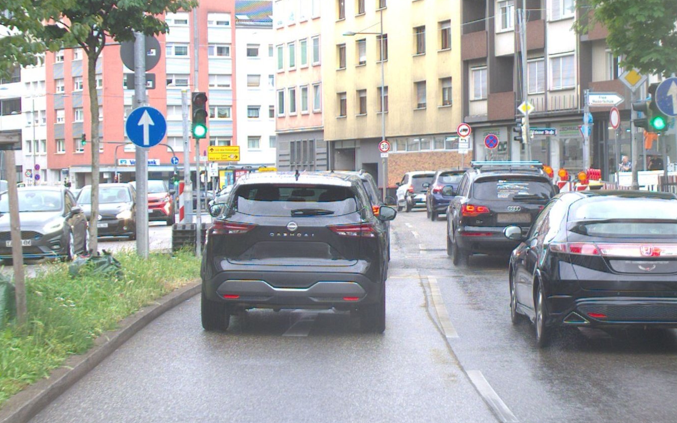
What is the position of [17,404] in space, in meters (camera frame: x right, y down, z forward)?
(-1.96, 1.16, 10.49)

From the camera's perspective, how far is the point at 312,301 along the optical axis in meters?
16.2

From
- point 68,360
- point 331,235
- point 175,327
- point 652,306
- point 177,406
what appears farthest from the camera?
point 175,327

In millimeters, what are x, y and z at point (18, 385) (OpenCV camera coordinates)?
(-2066, 1118, 11131)

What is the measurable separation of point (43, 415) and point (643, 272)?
20.0 feet

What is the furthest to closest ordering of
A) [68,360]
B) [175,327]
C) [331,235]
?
[175,327] → [331,235] → [68,360]

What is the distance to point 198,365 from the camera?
14.0 m

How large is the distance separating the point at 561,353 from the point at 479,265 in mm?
14126

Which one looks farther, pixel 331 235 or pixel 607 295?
pixel 331 235

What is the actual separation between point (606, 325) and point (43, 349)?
15.7 ft

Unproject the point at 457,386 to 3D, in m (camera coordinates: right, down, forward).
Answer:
(0.88, 1.29, 12.79)

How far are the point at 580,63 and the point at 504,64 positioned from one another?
7492 millimetres

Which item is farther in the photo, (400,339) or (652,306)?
(400,339)

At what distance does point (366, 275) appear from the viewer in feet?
53.2

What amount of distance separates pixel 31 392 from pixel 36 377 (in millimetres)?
619

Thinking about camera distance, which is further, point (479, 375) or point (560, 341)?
point (560, 341)

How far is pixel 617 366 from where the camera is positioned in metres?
14.6

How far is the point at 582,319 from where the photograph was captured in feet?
48.8

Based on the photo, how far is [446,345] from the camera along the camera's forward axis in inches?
634

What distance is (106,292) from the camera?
59.3 feet

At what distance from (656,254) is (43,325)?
5.26 m

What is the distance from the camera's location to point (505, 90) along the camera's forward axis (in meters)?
78.8

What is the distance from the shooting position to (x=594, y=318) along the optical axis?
1481cm
